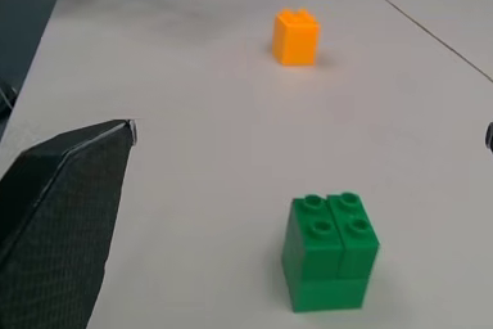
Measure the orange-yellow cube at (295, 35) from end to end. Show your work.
Actual size ~ 4.5 cm
Edge pixels: (295, 12), (295, 64)
Apparent size = 64 - 12 = 52 px
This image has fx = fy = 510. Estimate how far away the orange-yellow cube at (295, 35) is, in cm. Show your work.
Depth = focal length * actual size / apparent size = 510 * 4.5 / 52 = 44.1 cm
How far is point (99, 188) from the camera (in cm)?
8.2
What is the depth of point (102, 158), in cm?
8.5
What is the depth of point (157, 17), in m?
0.497
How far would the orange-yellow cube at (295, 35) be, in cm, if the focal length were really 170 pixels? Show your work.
Depth = focal length * actual size / apparent size = 170 * 4.5 / 52 = 14.7 cm
